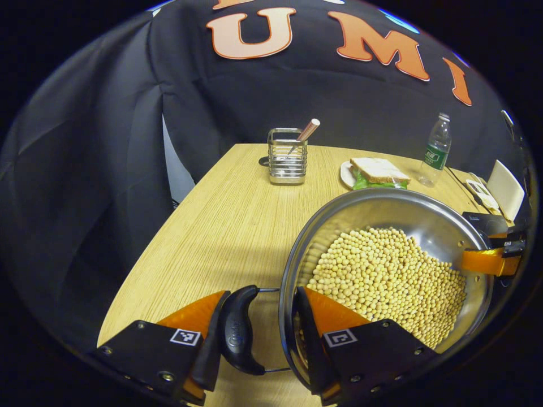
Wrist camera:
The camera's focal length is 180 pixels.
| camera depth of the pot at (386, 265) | 16.2 centimetres |
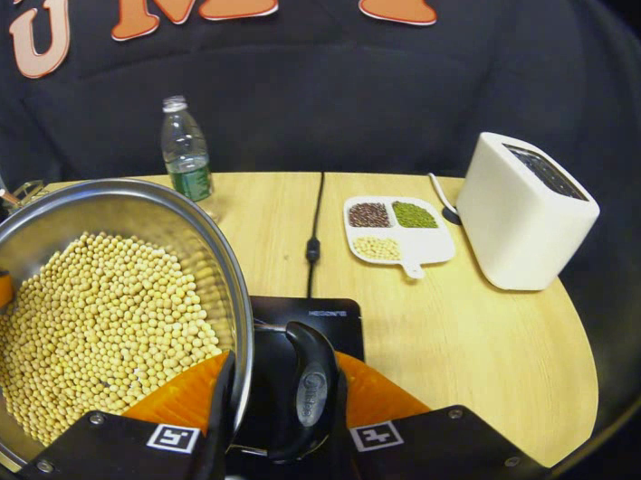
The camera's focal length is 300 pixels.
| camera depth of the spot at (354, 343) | 22.5 centimetres |
